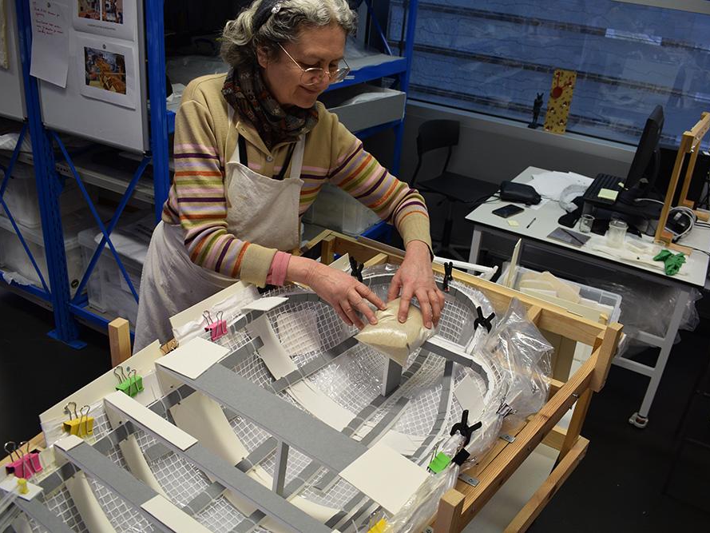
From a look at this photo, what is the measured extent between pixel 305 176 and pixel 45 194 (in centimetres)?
178

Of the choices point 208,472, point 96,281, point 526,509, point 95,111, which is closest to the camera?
point 208,472

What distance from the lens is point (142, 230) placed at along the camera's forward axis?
10.0 ft

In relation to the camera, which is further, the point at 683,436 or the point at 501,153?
the point at 501,153

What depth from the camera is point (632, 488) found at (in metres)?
2.70

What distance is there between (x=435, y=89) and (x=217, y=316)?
3.78 metres

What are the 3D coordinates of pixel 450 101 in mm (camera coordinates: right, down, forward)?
(694, -1192, 4770)

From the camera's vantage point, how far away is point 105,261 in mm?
3102

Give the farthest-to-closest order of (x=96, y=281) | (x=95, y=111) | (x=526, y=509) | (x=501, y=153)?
(x=501, y=153), (x=96, y=281), (x=95, y=111), (x=526, y=509)

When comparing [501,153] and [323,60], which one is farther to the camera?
[501,153]

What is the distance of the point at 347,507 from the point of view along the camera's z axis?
1203 mm

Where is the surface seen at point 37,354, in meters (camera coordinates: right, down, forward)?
(-1.53, 0.42, 3.20)

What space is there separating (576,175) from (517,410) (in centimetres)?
274

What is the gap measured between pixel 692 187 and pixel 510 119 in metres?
1.44

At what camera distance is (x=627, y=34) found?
4.07 meters

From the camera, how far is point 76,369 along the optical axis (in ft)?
10.2

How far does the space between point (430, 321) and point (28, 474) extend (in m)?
0.82

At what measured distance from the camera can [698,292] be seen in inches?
109

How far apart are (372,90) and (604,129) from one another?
5.42 ft

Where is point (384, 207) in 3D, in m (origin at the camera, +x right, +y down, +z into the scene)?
(0.08, -0.16, 1.81)

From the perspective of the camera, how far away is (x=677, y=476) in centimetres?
279

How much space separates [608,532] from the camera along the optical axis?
248 centimetres

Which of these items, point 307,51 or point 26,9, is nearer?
point 307,51
